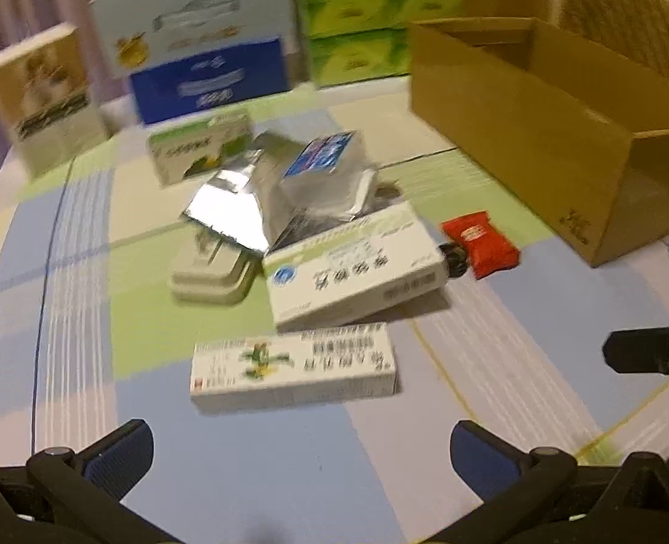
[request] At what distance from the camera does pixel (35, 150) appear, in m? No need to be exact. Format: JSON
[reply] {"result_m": 0.51}
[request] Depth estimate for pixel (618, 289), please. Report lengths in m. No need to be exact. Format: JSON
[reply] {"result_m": 0.34}
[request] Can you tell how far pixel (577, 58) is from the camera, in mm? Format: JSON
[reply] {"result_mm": 498}
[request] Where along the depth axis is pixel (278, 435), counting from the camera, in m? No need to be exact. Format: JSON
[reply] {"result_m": 0.26}
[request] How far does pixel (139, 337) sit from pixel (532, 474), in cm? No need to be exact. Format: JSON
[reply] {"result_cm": 31}
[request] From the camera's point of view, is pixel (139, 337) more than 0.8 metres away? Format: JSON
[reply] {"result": false}
